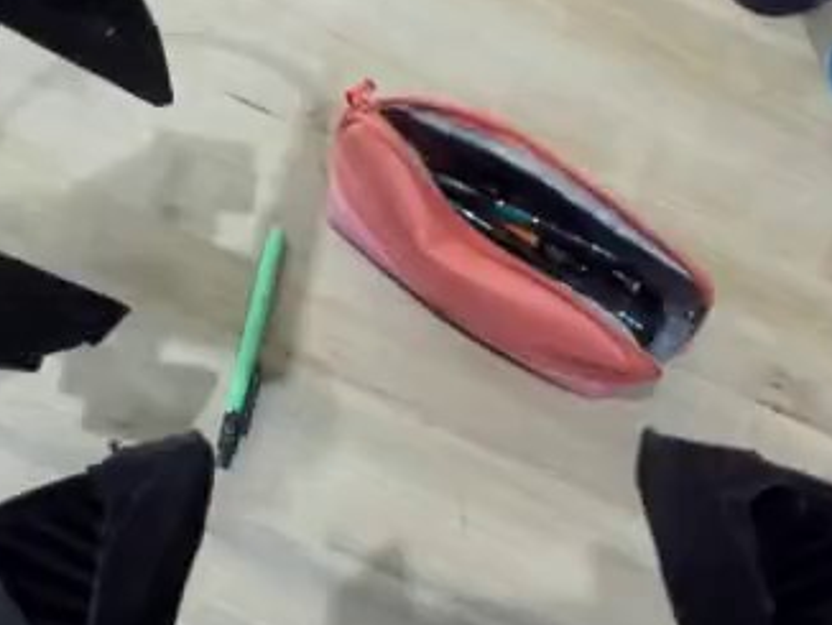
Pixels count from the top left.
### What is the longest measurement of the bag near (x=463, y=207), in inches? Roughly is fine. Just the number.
9

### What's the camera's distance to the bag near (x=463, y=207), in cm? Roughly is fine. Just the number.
50

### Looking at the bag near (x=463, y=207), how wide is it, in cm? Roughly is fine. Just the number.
11

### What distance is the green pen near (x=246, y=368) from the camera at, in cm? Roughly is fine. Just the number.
54

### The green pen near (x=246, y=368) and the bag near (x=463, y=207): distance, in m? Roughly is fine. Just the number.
0.15

